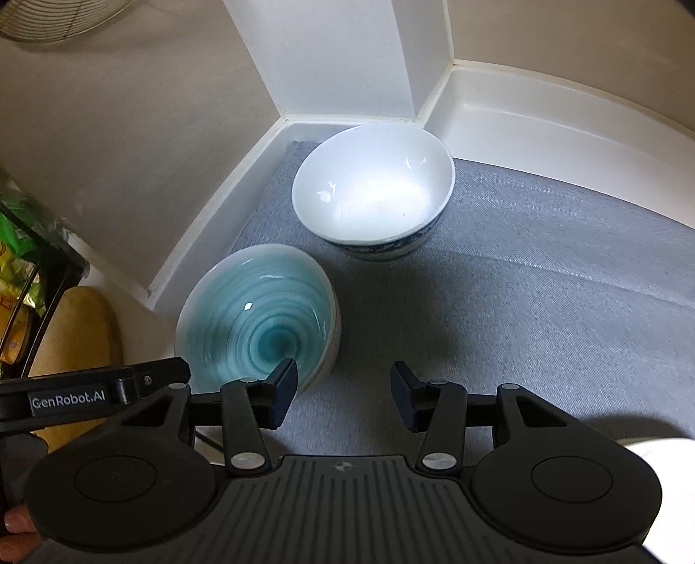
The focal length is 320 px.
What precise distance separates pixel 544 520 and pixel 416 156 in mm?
243

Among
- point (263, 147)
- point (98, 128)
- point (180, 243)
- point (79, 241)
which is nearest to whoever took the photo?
point (98, 128)

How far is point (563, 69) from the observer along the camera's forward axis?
224 millimetres

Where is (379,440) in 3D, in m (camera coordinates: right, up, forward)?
(0.024, -0.098, 0.194)

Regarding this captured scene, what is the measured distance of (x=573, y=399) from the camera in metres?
0.166

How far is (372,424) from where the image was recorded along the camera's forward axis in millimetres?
200

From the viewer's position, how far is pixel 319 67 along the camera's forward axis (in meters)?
0.234

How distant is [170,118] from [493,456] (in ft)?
0.919

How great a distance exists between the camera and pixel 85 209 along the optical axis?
17.1cm

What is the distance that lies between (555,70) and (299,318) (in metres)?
0.366

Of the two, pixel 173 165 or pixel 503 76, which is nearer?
pixel 173 165

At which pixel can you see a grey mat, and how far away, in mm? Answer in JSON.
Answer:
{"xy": [521, 282], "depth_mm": 213}

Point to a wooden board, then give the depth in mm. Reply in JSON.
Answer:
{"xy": [78, 321], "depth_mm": 320}

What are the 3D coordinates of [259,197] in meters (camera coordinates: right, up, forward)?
(-0.082, 0.091, 0.304)

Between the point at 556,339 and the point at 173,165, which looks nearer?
the point at 556,339

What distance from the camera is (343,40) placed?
201 mm

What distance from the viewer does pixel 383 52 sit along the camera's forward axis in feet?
0.654

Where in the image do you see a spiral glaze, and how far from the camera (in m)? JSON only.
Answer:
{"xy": [256, 330], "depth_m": 0.247}

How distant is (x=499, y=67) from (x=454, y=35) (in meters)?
0.061

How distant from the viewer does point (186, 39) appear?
7.04 inches
